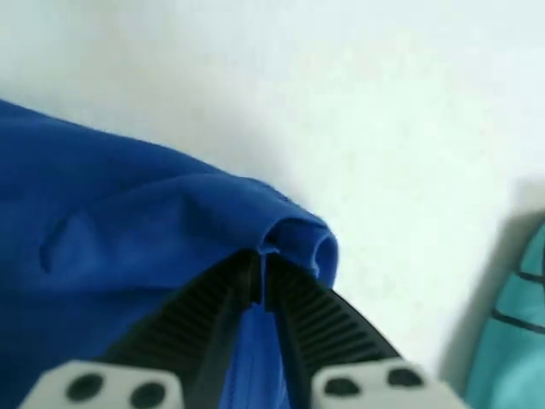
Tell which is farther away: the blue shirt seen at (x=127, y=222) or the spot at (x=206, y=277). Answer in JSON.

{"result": "blue shirt seen at (x=127, y=222)"}

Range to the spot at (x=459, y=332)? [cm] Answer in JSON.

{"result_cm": 16.8}

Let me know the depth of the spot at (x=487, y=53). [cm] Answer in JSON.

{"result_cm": 15.9}

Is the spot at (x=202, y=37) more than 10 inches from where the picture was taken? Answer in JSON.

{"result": false}

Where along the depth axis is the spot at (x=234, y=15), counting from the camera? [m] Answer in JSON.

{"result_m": 0.157}

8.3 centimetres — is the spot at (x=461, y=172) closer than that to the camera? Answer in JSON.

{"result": false}

